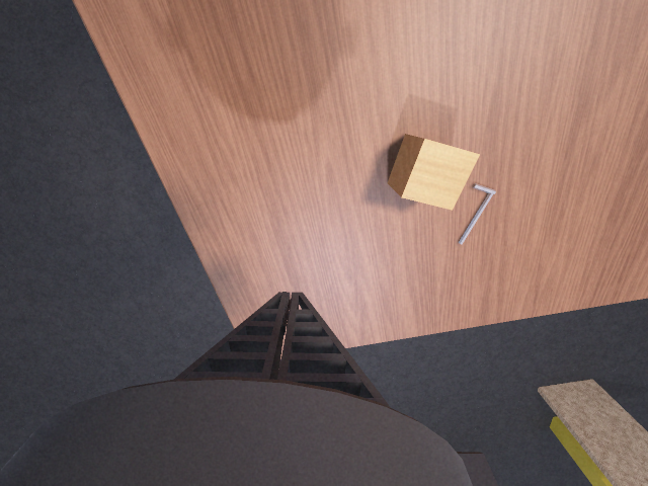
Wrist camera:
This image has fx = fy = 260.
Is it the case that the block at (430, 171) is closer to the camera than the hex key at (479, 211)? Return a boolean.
true
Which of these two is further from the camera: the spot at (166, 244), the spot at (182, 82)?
the spot at (166, 244)
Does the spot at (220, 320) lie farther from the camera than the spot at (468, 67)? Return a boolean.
true
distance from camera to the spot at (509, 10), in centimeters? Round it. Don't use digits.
thirteen centimetres
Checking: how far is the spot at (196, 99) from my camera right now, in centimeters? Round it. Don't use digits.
fourteen centimetres
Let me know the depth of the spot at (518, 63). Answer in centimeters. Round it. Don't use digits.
fourteen centimetres
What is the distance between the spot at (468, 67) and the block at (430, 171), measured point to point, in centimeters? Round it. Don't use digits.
six centimetres
